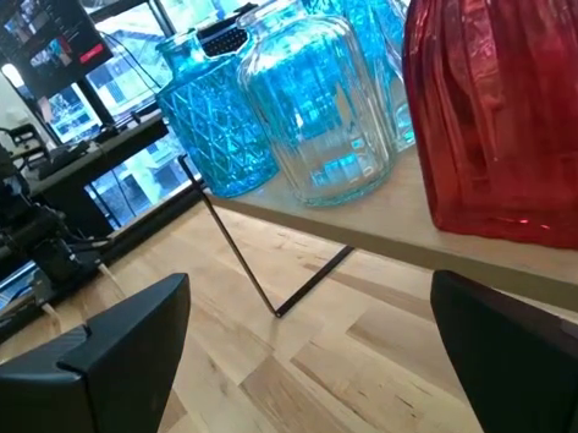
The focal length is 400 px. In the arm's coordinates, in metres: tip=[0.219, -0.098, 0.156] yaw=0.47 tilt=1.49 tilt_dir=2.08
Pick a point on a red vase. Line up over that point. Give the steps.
Red vase: at (512, 81)
Where the gripper would land: below the picture
Gap right in the picture ≈ 0.070 m
Gap up in the picture ≈ 0.018 m
Picture right, in the arm's axes = (cos(yaw), sin(yaw)) = (cos(0.47), sin(0.47)) = (0.892, 0.453)
Picture up, in the arm's axes = (-sin(yaw), cos(yaw)) = (-0.453, 0.892)
Move = gap right × picture right + gap up × picture up = 0.070 × (0.892, 0.453) + 0.018 × (-0.453, 0.892) = (0.054, 0.048) m
Goal = tip + move = (0.219, -0.098) + (0.054, 0.048) = (0.273, -0.050) m
Distance to move = √(0.054² + 0.048²) = 0.072 m
Lined up before moving (within 0.02 m)? 0.072 ≥ 0.02, so no
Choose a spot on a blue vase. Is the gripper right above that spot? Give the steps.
Blue vase: at (205, 108)
Where the gripper would land: below the picture
Gap right in the picture ≈ -0.042 m
Gap up in the picture ≈ 0.171 m
Picture right, in the arm's axes = (cos(yaw), sin(yaw)) = (cos(0.47), sin(0.47)) = (0.892, 0.453)
Picture up, in the arm's axes = (-sin(yaw), cos(yaw)) = (-0.453, 0.892)
Move = gap right × picture right + gap up × picture up = -0.042 × (0.892, 0.453) + 0.171 × (-0.453, 0.892) = (-0.115, 0.134) m
Goal = tip + move = (0.219, -0.098) + (-0.115, 0.134) = (0.104, 0.036) m
Distance to move = √((-0.115)² + 0.134²) = 0.177 m
Lined up (within 0.02 m)? 0.177 ≥ 0.02, so no
